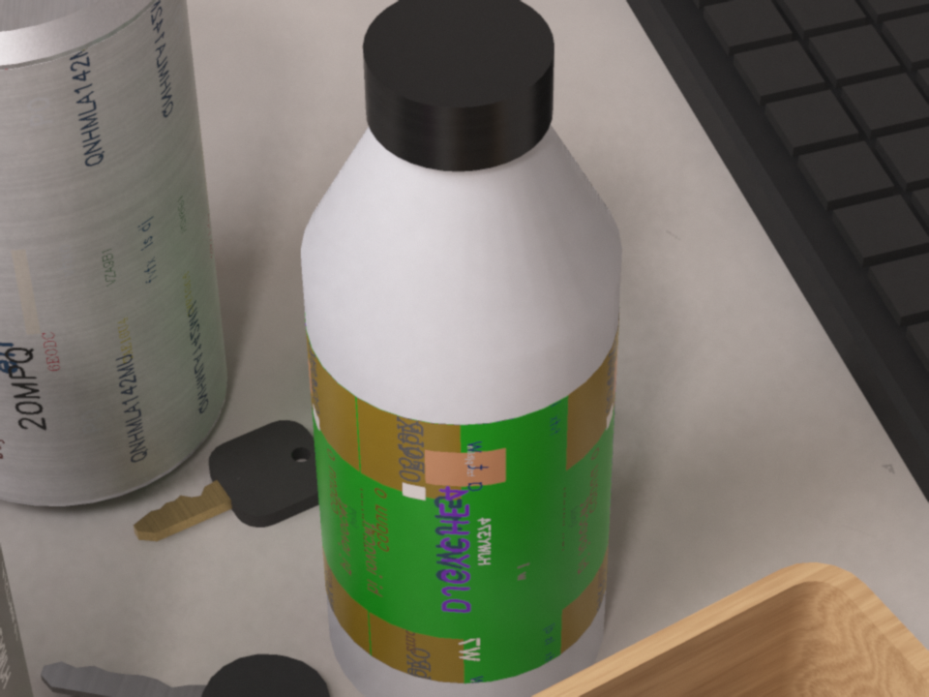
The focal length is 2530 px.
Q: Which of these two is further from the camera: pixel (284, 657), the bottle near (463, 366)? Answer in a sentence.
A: It's pixel (284, 657).
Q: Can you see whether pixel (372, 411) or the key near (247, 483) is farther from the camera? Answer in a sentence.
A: The key near (247, 483) is further.
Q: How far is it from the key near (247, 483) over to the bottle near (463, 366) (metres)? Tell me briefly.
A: Straight line: 0.121 m.
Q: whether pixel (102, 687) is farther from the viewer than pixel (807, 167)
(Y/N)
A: N
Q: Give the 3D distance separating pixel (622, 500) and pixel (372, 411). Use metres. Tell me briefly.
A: About 0.110 m, straight-line.
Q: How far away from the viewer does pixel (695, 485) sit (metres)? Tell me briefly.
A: 0.521 m, roughly.
